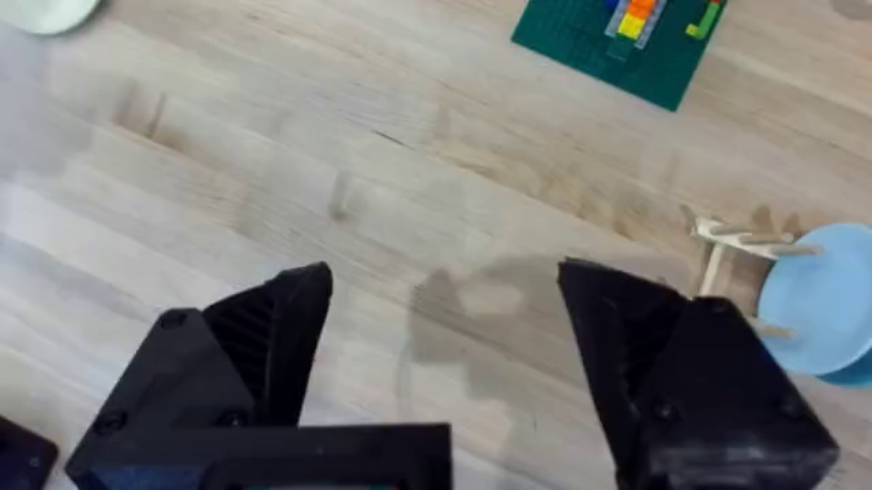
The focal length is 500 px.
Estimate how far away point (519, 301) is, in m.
0.436
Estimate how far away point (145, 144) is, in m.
0.467
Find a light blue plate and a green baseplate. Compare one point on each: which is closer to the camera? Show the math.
Light blue plate: at (815, 294), depth ≈ 38.5 cm
Green baseplate: at (562, 26), depth ≈ 44.8 cm
Compare the depths: 38.5 < 44.8
Closer: light blue plate
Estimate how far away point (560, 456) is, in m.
0.424
